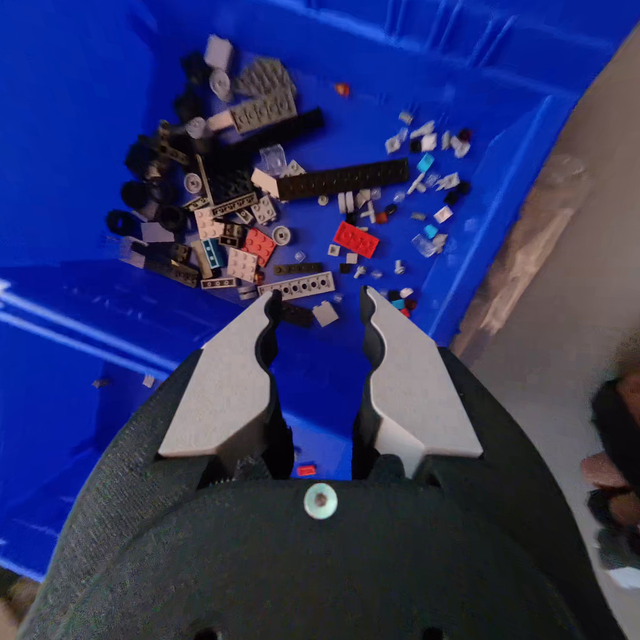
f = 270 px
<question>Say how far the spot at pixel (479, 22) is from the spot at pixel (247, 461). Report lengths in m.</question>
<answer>~0.199 meters</answer>
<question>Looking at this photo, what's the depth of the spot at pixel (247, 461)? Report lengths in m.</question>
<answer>0.060 meters or so.</answer>
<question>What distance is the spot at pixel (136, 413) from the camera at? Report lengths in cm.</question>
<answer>I'd estimate 7.1 centimeters.</answer>
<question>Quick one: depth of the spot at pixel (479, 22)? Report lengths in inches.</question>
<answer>It's 4.8 inches away.</answer>
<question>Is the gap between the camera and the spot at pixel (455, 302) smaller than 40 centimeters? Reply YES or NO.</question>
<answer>YES</answer>
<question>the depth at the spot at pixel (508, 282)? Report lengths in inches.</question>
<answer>Looks like 8.2 inches.</answer>
